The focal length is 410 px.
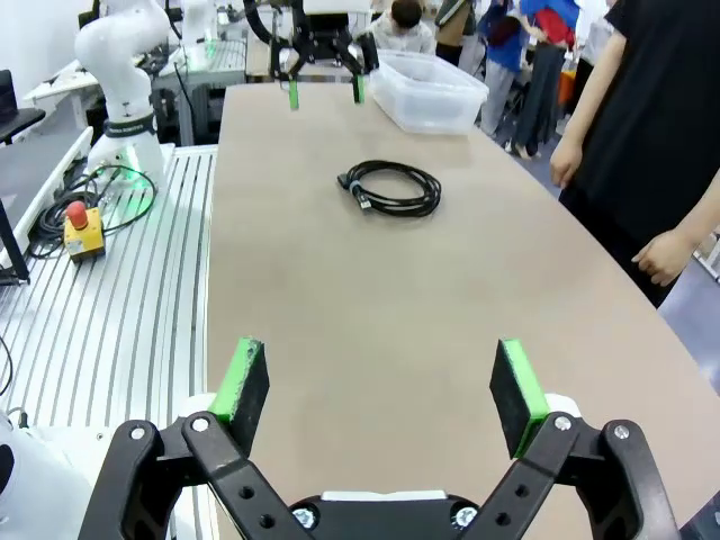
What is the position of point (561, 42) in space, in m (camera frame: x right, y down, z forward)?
(1.522, -1.819, 2.437)

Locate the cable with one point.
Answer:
(393, 187)

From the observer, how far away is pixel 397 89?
76.4cm

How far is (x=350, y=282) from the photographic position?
0.46 m

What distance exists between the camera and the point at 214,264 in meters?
0.46

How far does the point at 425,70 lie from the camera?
3.286ft

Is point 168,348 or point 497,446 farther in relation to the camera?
point 168,348

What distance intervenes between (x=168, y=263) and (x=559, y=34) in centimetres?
311.3

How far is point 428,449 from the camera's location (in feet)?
1.06

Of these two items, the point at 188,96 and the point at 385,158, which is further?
the point at 188,96

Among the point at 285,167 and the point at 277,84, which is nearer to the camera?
the point at 285,167

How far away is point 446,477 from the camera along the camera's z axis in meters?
0.30

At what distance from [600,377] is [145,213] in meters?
0.85

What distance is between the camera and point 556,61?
2.61 m

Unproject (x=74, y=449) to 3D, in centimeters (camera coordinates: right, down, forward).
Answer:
(-35.3, 20.7, 38.0)

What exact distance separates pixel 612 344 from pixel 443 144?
536mm

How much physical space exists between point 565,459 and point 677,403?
0.46 metres

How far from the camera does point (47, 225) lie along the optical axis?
2.142ft
